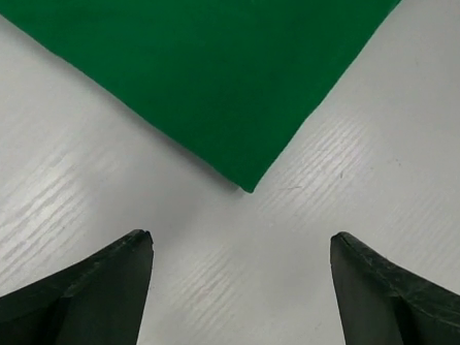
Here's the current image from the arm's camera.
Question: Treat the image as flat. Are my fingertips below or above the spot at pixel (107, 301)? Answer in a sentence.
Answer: In the image, the fingertips are above the spot at pixel (107, 301).

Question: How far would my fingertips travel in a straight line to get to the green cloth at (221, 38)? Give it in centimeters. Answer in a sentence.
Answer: The fingertips are 11.0 cm from the green cloth.

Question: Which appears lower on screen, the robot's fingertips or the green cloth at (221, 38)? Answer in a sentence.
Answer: In the photo, the robot's fingertips appear lower than the green cloth at (221, 38).

